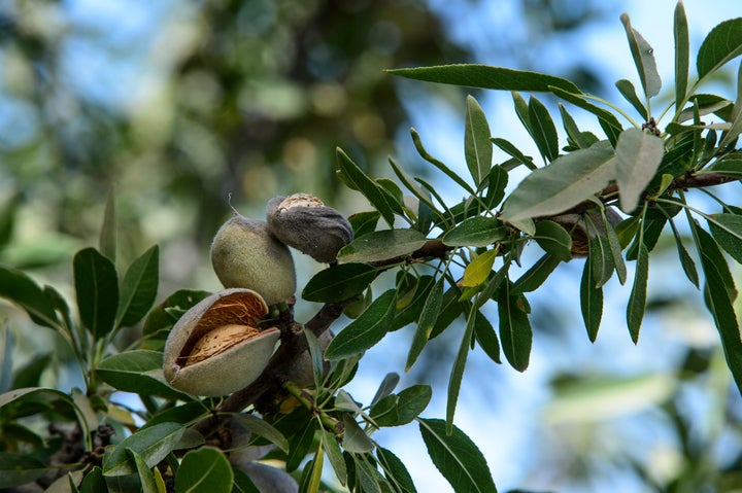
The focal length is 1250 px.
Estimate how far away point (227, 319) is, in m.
0.421
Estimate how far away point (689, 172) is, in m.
0.401
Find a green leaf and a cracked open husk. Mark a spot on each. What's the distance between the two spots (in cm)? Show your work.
Green leaf: at (487, 78), depth ≈ 39.8 cm
Cracked open husk: at (220, 344), depth ≈ 40.3 cm
Difference in the image plane ≈ 12.1 cm
Depth difference = 40.3 − 39.8 = 0.5 cm
Distance = √(difference in the image plane² + depth difference²) = √(12.1² + 0.5²) = 12.1 cm
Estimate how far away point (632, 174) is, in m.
0.337
